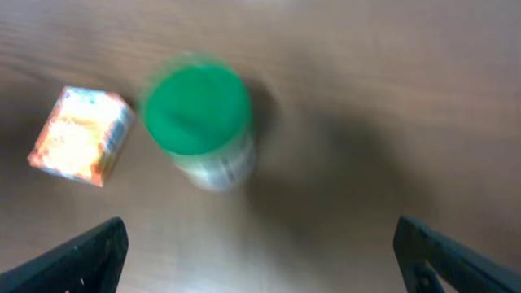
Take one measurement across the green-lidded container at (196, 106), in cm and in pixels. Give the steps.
Real span ≈ 6.1 cm
Edge pixels: (168, 152), (244, 87)
Apparent span = √((244 − 168)² + (152 − 87)²) = 100 px
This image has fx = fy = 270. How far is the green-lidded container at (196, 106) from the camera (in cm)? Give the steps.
Distance = focal length × real span / apparent span = 270 × 6.1 / 100 = 16.5 cm
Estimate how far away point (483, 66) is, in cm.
26.0
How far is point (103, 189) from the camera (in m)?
0.230
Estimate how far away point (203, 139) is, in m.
0.154
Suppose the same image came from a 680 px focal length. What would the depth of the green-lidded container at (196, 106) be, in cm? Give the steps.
Distance = focal length × real span / apparent span = 680 × 6.1 / 100 = 41.5 cm
